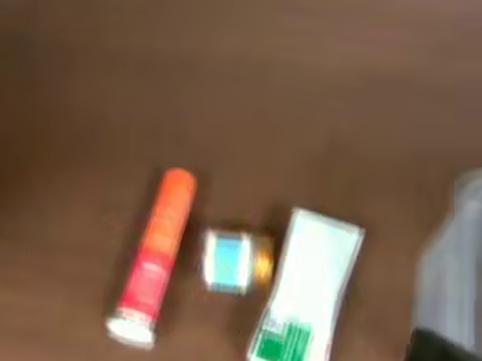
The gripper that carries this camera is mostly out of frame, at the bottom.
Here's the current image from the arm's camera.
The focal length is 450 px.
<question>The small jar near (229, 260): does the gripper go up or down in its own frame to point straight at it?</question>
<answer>down</answer>
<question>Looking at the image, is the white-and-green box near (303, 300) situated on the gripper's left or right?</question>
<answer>right</answer>
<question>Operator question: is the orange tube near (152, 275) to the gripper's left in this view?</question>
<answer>Yes</answer>
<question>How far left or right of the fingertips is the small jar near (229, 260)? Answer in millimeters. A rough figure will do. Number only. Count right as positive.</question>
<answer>29</answer>
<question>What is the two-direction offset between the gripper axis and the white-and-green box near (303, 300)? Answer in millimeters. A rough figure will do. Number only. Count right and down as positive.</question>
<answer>(79, 133)</answer>
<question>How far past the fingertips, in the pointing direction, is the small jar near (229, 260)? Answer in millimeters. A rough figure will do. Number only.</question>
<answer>201</answer>
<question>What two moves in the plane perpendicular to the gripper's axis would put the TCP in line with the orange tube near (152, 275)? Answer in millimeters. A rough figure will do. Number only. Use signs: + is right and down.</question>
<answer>(-28, 129)</answer>
